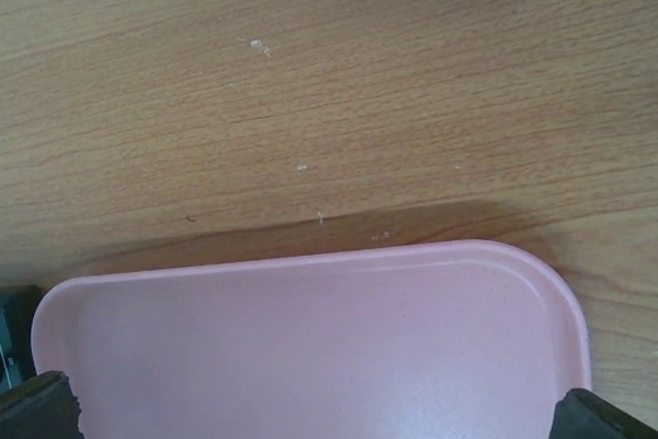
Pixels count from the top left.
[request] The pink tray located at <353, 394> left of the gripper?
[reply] No
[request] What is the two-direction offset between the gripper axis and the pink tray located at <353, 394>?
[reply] Right by 0.013 metres and down by 0.067 metres
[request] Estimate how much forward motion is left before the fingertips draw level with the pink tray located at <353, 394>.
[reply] 0.075 metres
